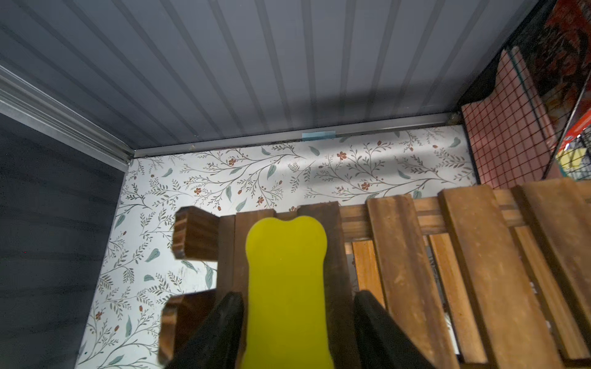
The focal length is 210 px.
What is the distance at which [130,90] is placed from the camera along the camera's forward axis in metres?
0.372

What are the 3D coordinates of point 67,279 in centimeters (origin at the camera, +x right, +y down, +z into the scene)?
(-45.0, 17.7, 40.8)

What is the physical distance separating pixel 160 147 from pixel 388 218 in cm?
57.1

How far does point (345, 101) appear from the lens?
403 millimetres

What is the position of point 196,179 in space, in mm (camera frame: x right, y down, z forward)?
(-215, -9, 454)

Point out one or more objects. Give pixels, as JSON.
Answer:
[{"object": "yellow eraser", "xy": [286, 271]}]

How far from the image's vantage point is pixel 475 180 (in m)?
0.368

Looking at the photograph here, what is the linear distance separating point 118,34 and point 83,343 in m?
0.491

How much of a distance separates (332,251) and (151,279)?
1.420 feet

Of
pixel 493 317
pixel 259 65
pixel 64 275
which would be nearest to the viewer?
pixel 493 317

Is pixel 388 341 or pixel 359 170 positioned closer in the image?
pixel 388 341

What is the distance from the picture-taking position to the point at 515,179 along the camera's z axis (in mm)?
295

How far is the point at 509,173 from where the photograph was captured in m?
0.305

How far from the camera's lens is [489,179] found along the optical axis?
0.340 m

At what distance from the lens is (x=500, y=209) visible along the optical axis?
0.359 feet

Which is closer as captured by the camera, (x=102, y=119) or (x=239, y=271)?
(x=239, y=271)

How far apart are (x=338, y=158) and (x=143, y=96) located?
0.386 m

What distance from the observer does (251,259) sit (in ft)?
0.269
